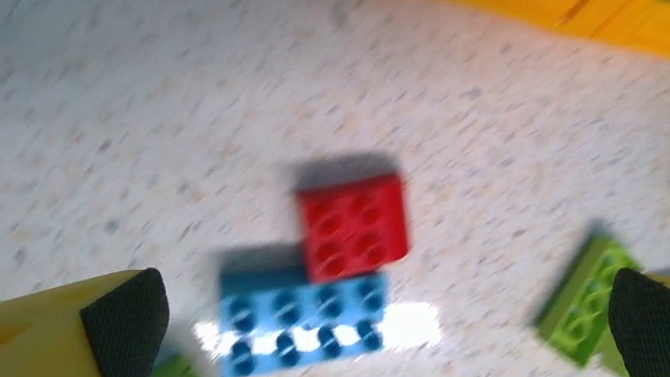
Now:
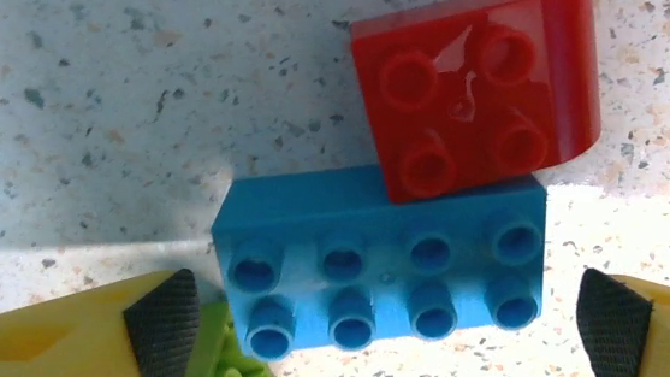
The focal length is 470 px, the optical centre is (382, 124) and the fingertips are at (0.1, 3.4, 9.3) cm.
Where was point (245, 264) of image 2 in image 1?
[235, 319]
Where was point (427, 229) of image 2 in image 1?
[331, 296]
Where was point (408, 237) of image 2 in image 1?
[321, 300]
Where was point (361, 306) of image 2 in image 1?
[292, 344]
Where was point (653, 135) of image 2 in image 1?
[438, 251]
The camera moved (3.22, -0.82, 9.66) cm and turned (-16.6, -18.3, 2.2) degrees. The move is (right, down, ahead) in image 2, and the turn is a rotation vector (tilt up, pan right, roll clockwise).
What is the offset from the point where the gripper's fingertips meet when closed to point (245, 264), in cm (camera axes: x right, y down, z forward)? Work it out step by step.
Same point in image 1: (235, 319)
Lens distortion: small
With the camera's turn undone = (235, 319) rotated by (16.6, 18.3, -2.2) degrees = (399, 169)
Shift in x = 399 - 245 = 154 px
Pixels from centre = 399 - 382 = 17 px
Depth = (focal length * move right - pixels from centre * move ahead) / shift = (470 * 3.22 - 17 * 9.66) / 154 = (1513.4 - 164.22) / 154 = 1349.18 / 154 = 8.8 cm
Right of the camera = (x - centre x) * depth / focal length = (245 - 382) * 8.8 / 470 = -2.6 cm
Down from the camera = (y - centre y) * depth / focal length = (264 - 124) * 8.8 / 470 = 2.6 cm
Offset = (right, down, depth) - fingertips = (-2.6, 2.6, 8.8) - (0.1, 3.4, 9.3) = (-2.7, -0.8, -0.5) cm
Between the fingers? maybe
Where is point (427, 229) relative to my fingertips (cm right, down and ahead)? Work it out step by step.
Same point in image 1: (331, 296)
Lens distortion: small
With the camera's turn undone = (331, 296) rotated by (16.6, 18.3, -2.2) degrees = (486, 152)
Shift in y = 152 - 229 = -77 px
Pixels from centre = 152 - 124 = 28 px
Depth = (focal length * move down - pixels from centre * move ahead) / shift = (470 * (-0.82) - 28 * 9.66) / (-77) = (-385.4 - 270.48) / (-77) = -655.88 / (-77) = 8.5 cm
Right of the camera = (x - centre x) * depth / focal length = (427 - 382) * 8.5 / 470 = 0.8 cm
Down from the camera = (y - centre y) * depth / focal length = (229 - 124) * 8.5 / 470 = 1.9 cm
Offset = (right, down, depth) - fingertips = (0.8, 1.9, 8.5) - (0.1, 3.4, 9.3) = (0.7, -1.5, -0.8) cm
Between the fingers? maybe
